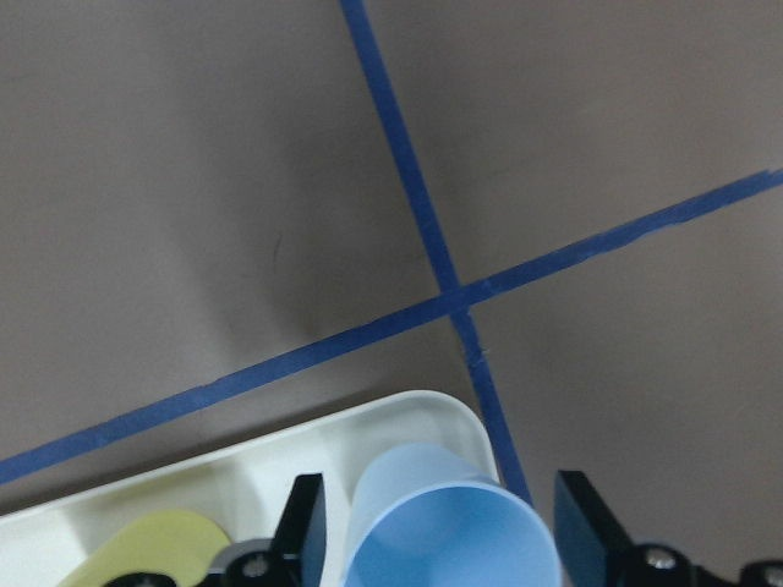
Question: Distance the end effector must still advance to come level with the cream rectangular plastic tray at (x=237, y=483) in cm? Round it. Answer in JSON.
Answer: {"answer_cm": 9}

Question: The cream rectangular plastic tray is on the left or the right of the end effector? Answer in JSON.
Answer: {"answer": "left"}

